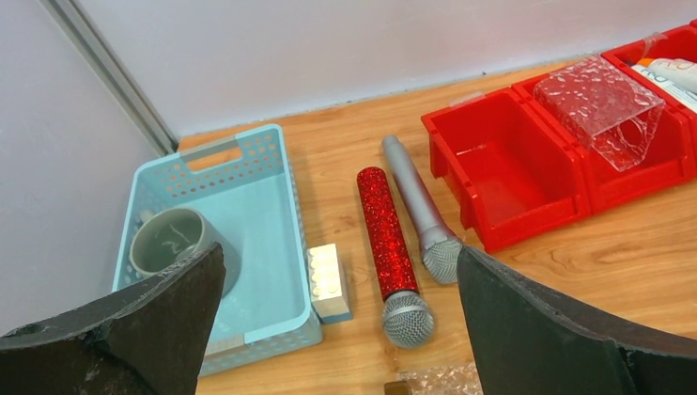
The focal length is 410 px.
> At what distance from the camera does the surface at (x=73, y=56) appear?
I'd estimate 560 mm.
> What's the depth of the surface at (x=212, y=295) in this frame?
Maybe 134 mm.
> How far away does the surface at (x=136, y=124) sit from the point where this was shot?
671 mm.
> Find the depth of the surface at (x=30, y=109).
I'd say 475 mm.
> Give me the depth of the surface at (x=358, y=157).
Roughly 596 mm from the viewpoint.
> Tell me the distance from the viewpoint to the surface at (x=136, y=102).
Maybe 658 mm.
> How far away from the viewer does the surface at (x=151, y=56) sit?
Close to 620 mm.
